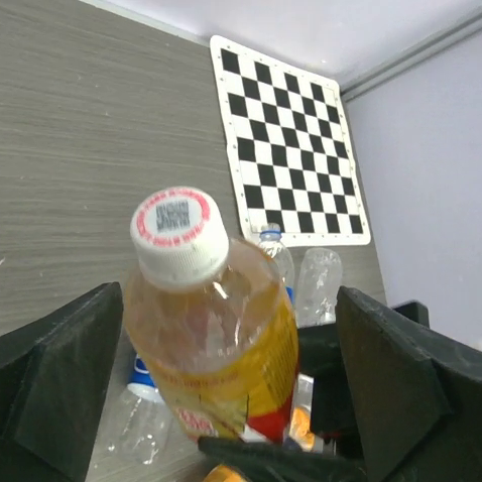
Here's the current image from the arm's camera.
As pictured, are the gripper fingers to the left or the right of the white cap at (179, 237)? Right.
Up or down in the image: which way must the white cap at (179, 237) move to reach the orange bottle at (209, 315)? Down.
